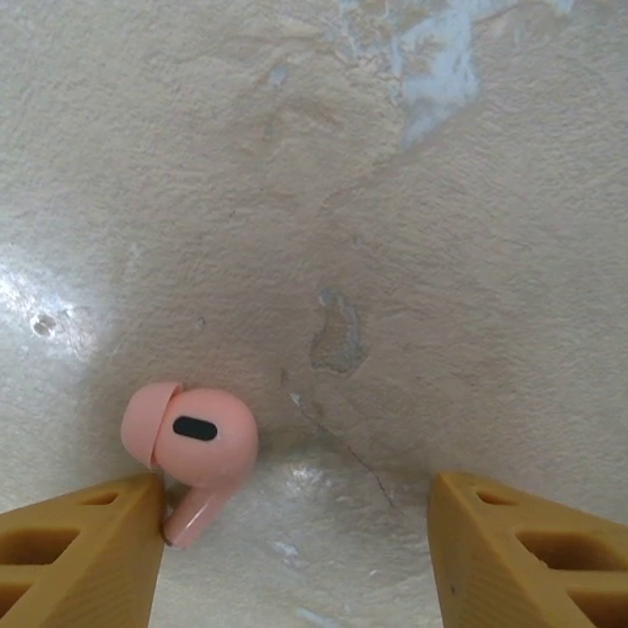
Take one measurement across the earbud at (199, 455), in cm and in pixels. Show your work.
Real size ≈ 2.3 cm
Edges: (167, 384), (222, 507)
Size in pixels = sqrt((222 - 167)^2 + (507 - 384)^2) = 135 px
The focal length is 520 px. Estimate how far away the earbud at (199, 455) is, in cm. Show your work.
Distance = focal length * real size / size in pixels = 520 * 2.3 / 135 = 8.9 cm
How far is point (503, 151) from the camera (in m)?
0.076
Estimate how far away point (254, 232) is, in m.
0.080
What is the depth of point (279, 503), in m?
0.095
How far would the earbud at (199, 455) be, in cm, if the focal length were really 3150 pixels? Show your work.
Distance = focal length * real size / size in pixels = 3150 * 2.3 / 135 = 53.7 cm
